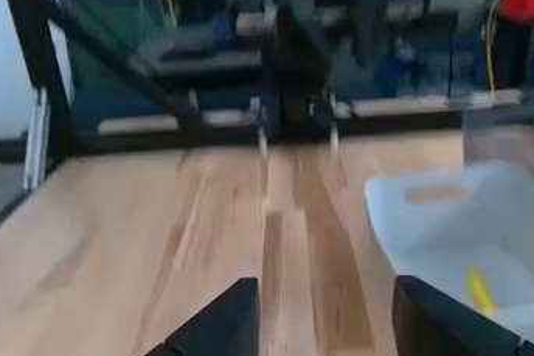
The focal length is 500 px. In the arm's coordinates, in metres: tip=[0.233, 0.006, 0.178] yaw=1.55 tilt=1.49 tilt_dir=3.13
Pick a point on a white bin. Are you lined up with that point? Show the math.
White bin: pixel (469, 218)
Where the gripper would land if lowered vertically: below the image
Gap right in the image ≈ 0.142 m
Gap up in the image ≈ 0.323 m
Image right, in the arm's axes = (cos(yaw), sin(yaw)) = (cos(1.55), sin(1.55)) = (0.021, 1.000)
Image up, in the arm's axes = (-sin(yaw), cos(yaw)) = (-1.000, 0.021)
Move = gap right × image right + gap up × image up = 0.142 × (0.021, 1.000) + 0.323 × (-1.000, 0.021) = (-0.320, 0.149) m
New position = tip + move = (0.233, 0.006) + (-0.320, 0.149) = (-0.087, 0.155) m
Length of the move = √((-0.320)² + 0.149²) = 0.353 m
Lined up (within 0.02 m)? 0.353 ≥ 0.02, so no
